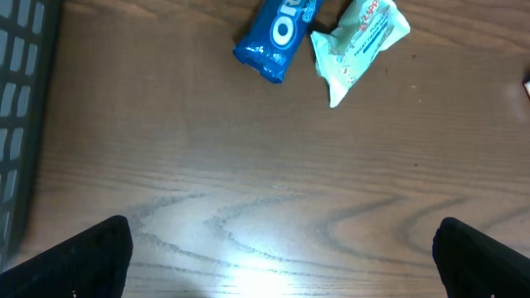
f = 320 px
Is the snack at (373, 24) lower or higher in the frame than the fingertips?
higher
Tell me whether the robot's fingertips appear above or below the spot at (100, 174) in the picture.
below
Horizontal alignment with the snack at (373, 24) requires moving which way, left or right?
right
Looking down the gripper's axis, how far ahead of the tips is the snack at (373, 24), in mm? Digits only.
253
